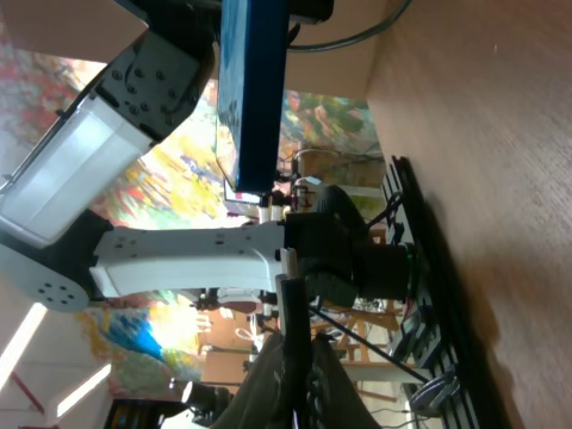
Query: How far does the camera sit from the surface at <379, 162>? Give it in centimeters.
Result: Roughly 255.9 centimeters
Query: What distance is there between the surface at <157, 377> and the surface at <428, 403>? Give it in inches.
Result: Roughly 180.7 inches
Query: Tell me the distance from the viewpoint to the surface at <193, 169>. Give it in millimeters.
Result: Roughly 2943 millimeters
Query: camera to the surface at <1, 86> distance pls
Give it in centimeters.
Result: Roughly 270.6 centimeters
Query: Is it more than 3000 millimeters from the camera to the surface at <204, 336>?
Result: Yep
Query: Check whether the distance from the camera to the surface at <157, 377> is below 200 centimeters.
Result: Nope
